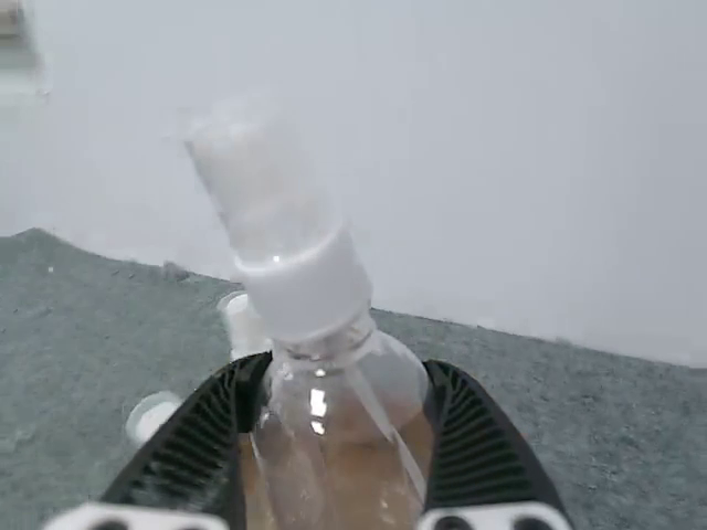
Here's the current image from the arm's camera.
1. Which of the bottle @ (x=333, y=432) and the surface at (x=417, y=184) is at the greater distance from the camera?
surface at (x=417, y=184)
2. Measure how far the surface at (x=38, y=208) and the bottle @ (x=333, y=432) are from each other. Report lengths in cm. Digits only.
64.9
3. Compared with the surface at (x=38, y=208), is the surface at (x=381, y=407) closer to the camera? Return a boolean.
True
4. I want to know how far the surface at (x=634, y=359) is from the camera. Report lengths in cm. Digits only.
37.6
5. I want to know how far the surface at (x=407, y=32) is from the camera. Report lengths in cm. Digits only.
36.2
